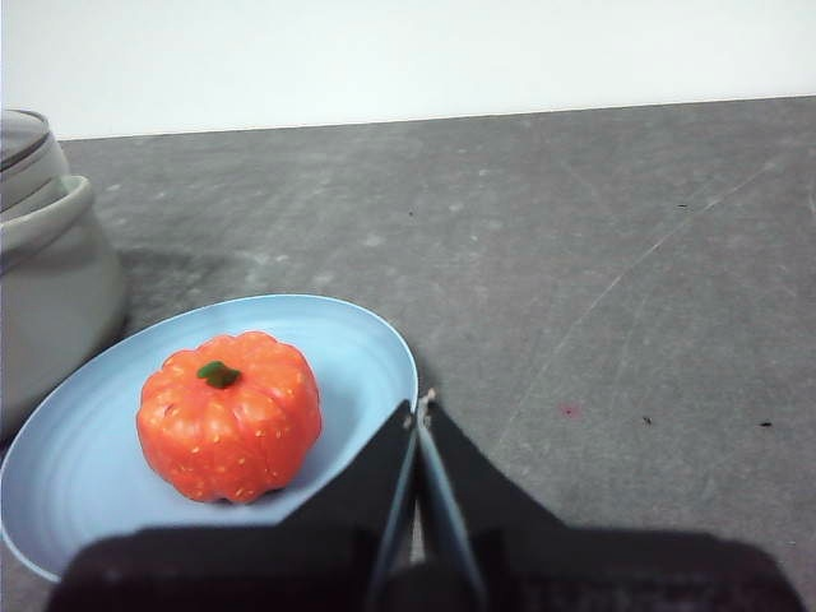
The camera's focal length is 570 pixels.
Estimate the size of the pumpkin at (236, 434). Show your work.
Actual span ≈ 7.6 cm
Edges: (202, 344), (259, 496)
Apparent span = √((259 − 202)² + (496 − 344)²) = 162 px
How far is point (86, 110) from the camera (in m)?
0.842
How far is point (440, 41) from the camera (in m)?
0.699
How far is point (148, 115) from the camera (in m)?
0.830
